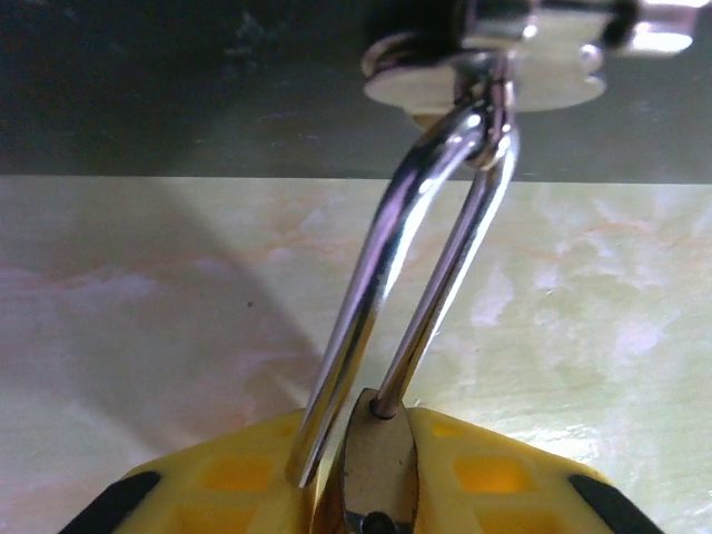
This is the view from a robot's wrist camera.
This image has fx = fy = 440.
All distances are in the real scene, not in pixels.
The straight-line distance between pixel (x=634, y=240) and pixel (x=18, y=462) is 0.146 m.
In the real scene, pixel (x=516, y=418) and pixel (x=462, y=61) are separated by 0.084 m, point to point.
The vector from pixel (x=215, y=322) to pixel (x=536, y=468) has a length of 0.067 m.
